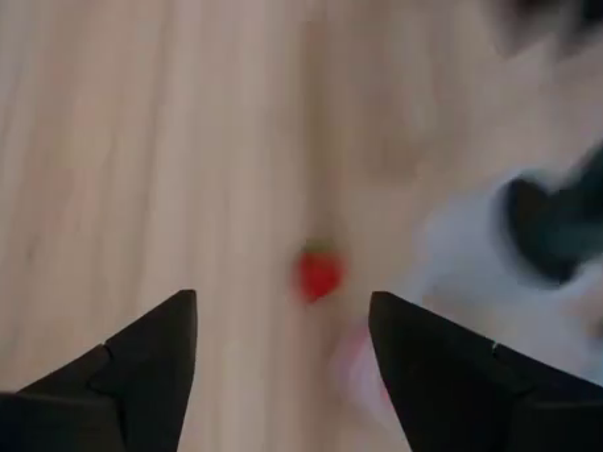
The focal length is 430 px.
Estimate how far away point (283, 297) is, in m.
0.294
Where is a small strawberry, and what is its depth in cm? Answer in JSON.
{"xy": [317, 265], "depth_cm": 30.3}
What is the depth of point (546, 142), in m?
0.419
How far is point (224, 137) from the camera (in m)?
0.314
